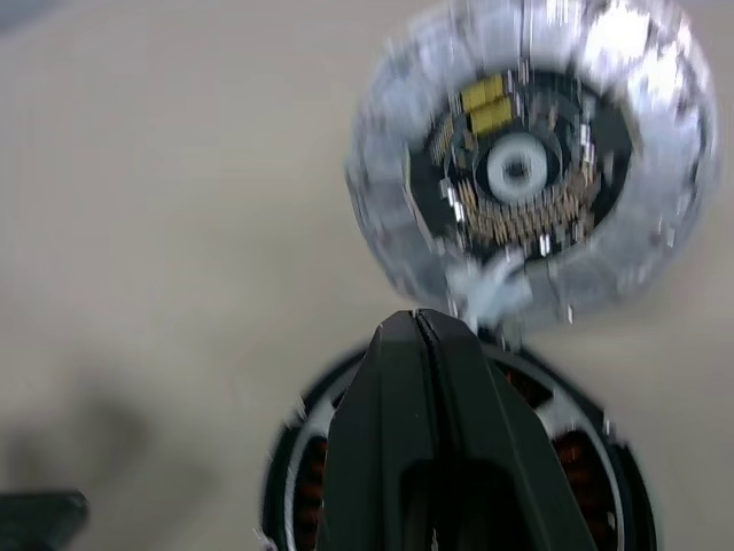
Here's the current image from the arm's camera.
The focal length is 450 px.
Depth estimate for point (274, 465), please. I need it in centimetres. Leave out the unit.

12.7

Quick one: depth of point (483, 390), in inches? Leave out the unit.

2.6

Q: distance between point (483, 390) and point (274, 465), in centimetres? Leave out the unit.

8.4

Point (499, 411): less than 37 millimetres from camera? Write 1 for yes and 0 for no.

0

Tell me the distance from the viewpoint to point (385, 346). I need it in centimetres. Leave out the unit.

7.4

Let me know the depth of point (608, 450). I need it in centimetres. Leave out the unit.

11.2

